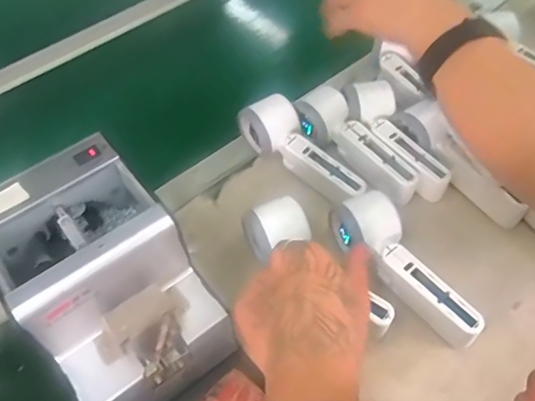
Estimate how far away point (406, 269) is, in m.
0.446
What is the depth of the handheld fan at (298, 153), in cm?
55.4
